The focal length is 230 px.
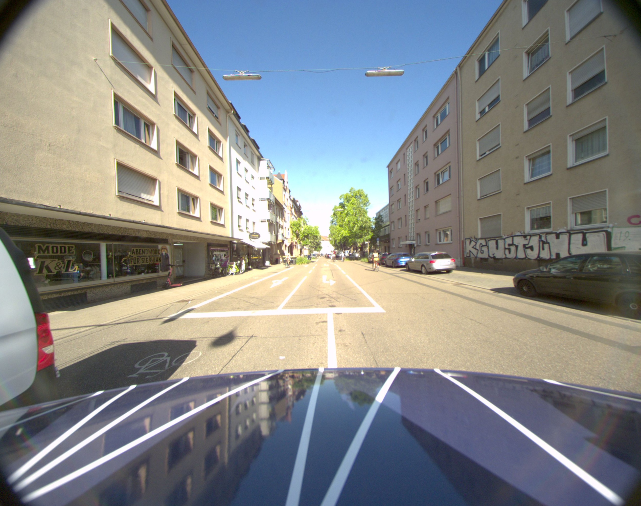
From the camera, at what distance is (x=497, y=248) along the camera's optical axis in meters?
14.3

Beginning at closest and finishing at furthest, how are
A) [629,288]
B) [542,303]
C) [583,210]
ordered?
[629,288] < [542,303] < [583,210]

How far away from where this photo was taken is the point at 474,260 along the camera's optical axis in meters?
16.5

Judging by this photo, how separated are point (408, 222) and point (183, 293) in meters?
26.6

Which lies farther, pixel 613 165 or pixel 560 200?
pixel 560 200

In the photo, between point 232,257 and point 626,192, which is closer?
point 626,192

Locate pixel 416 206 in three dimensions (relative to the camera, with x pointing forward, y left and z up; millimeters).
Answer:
(26533, -11136, 5811)

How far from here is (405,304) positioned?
715cm

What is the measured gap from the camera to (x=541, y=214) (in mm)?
11523

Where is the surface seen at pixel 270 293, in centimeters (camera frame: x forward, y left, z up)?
(1010, 231, -169)

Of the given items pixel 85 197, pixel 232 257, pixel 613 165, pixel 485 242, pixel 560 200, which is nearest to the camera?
pixel 85 197

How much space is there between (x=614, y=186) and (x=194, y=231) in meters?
20.0

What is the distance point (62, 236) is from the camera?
23.5 ft

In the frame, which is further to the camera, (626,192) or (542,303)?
(626,192)

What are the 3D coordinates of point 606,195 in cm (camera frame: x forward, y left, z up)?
(864, -1091, 230)

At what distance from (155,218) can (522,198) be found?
1925cm

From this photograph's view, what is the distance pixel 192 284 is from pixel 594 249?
19.5 metres

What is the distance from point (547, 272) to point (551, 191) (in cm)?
704

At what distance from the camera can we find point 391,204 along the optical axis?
3685cm

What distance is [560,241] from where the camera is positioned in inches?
408

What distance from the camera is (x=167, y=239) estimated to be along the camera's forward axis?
469 inches

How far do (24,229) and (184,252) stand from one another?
922 centimetres

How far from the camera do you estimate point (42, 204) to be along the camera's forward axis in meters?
6.65
